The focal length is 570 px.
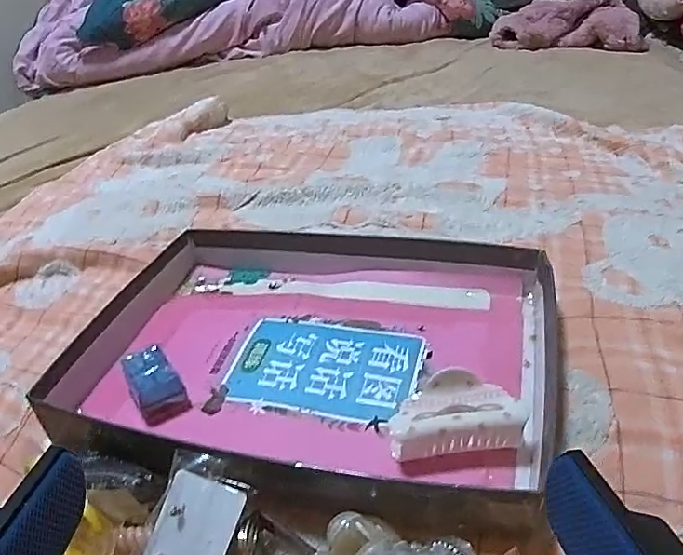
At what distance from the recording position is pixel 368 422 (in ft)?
1.076

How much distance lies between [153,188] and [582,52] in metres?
1.132

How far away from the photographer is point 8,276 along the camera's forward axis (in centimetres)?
51.3

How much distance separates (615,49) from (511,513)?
142.2 cm

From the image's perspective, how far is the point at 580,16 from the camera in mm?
1380

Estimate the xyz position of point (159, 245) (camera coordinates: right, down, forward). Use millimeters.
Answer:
(-175, -32, 534)

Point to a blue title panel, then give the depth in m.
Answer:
[328,362], 0.373 m

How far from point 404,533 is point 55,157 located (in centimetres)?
91.2

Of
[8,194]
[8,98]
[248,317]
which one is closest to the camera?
[248,317]

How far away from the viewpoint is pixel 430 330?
399 millimetres

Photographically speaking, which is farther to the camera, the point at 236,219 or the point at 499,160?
the point at 499,160

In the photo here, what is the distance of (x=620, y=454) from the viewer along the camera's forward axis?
0.917 ft

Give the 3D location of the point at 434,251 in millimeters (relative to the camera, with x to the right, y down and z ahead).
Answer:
(72, -20, 439)

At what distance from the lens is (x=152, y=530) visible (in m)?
0.253

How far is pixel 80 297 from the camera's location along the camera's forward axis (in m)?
0.480

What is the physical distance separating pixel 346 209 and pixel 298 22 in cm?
112.0

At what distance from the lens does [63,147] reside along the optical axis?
3.168 feet
